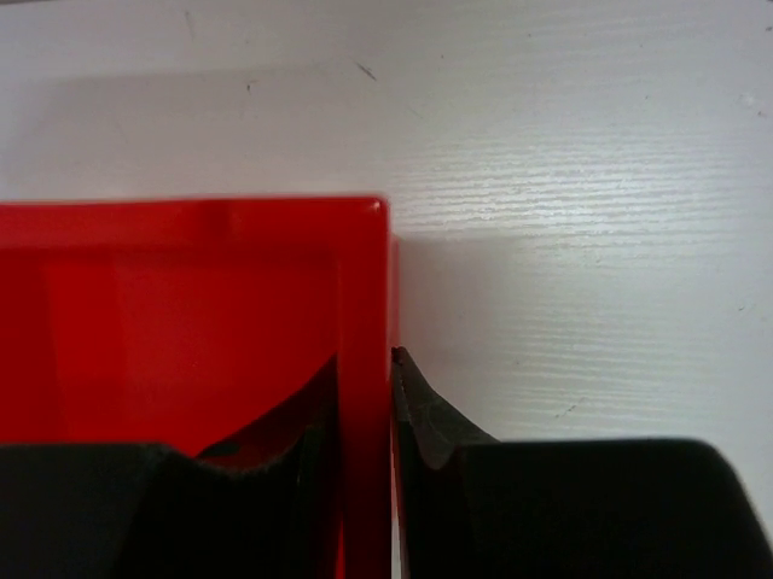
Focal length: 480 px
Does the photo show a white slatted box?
no
At which pixel can you see the red bin, and how far away, in centimetres?
<181, 314>, 17.9 cm
